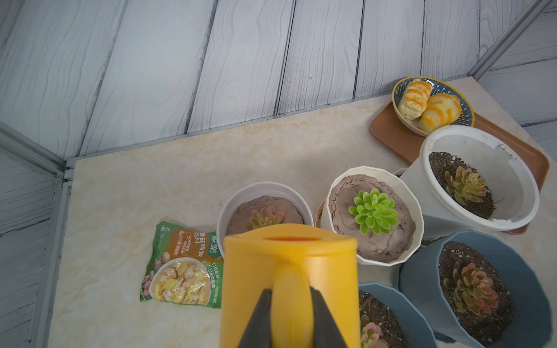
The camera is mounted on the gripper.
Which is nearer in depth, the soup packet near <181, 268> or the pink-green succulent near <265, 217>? pink-green succulent
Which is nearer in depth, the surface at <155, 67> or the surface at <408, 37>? surface at <155, 67>
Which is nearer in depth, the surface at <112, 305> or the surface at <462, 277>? surface at <462, 277>
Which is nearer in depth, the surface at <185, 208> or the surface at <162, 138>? surface at <185, 208>
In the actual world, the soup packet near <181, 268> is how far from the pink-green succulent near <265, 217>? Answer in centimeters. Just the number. 18.0
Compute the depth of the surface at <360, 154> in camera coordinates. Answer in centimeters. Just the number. 47.0
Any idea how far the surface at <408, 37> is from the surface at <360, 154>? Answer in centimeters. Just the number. 27.7
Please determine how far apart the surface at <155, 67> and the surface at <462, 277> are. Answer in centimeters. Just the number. 57.7
